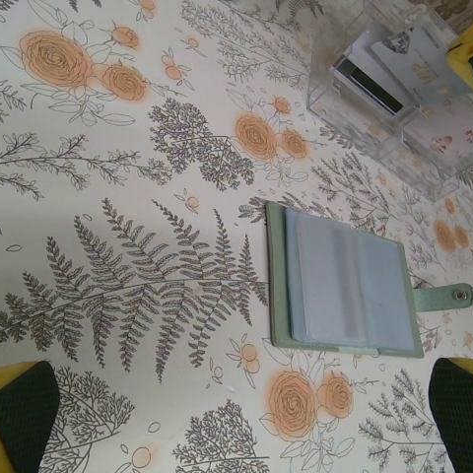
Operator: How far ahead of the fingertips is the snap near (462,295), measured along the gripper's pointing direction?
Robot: about 20.8 centimeters
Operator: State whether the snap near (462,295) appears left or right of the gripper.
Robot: right
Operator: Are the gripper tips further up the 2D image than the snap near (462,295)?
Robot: no
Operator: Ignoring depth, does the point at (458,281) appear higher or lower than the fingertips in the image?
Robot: higher
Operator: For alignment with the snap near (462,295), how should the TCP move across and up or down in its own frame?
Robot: right 19.6 centimeters / down 11.8 centimeters
